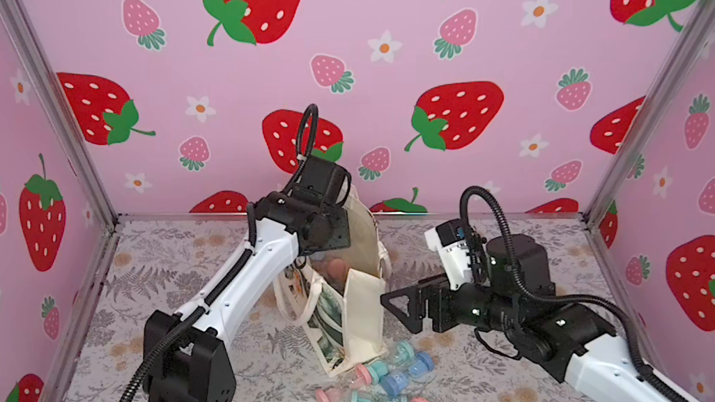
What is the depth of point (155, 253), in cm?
116.6
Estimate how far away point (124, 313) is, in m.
1.063
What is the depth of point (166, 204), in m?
1.253
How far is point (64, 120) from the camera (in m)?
1.025
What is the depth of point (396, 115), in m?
1.070
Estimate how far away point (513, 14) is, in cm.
91.2
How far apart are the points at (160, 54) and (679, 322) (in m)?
1.096
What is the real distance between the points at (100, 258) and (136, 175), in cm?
22.1
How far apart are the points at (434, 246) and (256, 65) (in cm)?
53.3
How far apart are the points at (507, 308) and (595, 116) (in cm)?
66.6
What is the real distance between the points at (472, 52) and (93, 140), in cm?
80.5
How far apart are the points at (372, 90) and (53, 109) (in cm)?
63.2
